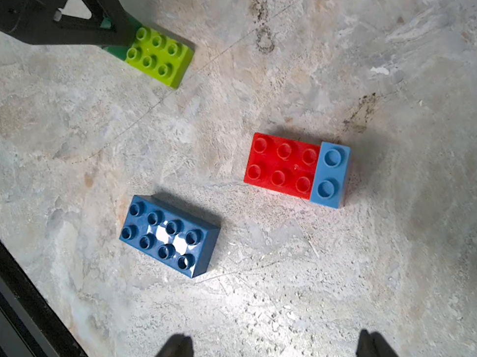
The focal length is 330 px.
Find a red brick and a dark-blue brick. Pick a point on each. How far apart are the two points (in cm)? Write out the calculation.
Red brick: at (279, 165), depth ≈ 20.2 cm
Dark-blue brick: at (168, 236), depth ≈ 21.9 cm
Gap across the image ≈ 8.5 cm
Depth gap = 21.9 - 20.2 = 1.7 cm
Straight-line distance = sqrt(gap across the image^2 + depth gap^2) = sqrt(8.5^2 + 1.7^2) = 8.7 cm
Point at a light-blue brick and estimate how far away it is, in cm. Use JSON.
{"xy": [331, 174], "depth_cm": 17.4}
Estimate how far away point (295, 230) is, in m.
0.214
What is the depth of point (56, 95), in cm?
27.8
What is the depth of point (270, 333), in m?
0.214
